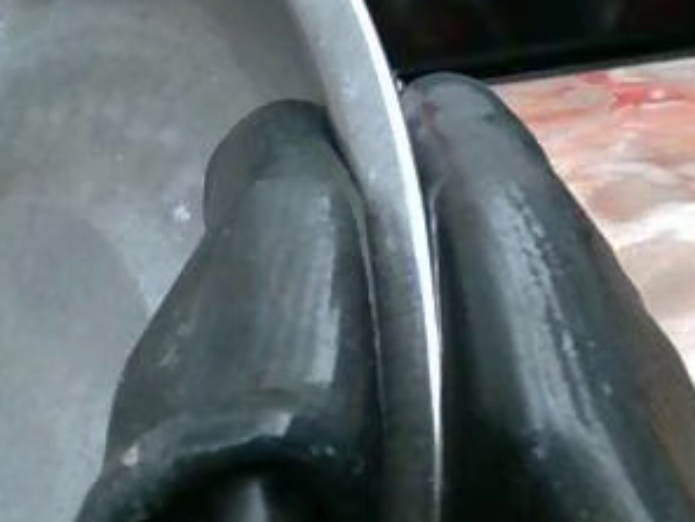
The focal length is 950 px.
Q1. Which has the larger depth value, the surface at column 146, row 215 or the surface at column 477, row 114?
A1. the surface at column 146, row 215

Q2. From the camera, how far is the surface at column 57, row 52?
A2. 151 mm

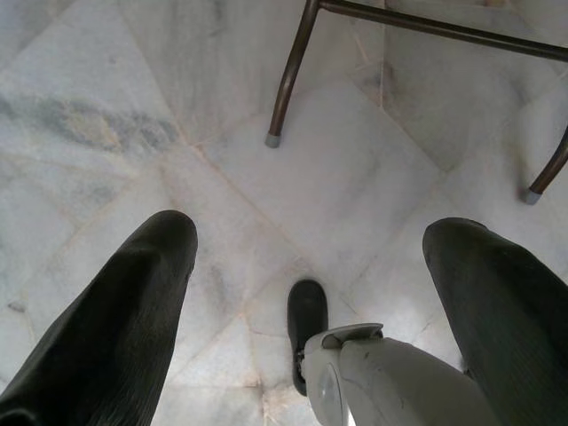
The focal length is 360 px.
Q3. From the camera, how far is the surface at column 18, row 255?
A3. 641 mm

